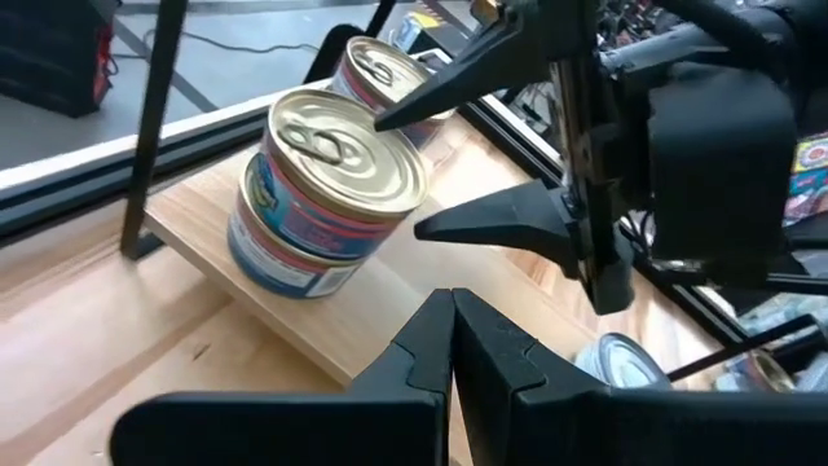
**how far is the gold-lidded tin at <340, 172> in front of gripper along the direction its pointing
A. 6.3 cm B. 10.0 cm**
B

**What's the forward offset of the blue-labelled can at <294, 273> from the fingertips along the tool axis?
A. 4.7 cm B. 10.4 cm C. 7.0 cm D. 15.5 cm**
B

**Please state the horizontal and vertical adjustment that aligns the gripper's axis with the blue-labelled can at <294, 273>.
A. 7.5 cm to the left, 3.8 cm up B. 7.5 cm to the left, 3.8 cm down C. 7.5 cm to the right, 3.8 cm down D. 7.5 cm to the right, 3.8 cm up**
B

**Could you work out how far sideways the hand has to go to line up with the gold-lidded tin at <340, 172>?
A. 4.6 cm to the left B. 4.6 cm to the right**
A

